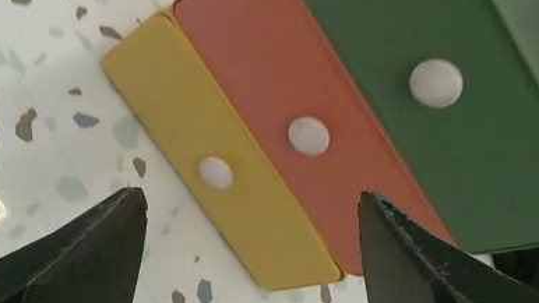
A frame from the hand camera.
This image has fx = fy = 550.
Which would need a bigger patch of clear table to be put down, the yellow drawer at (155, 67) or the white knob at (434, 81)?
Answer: the yellow drawer
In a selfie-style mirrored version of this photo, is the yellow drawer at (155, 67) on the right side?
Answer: yes
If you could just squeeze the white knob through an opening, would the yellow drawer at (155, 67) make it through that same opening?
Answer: no
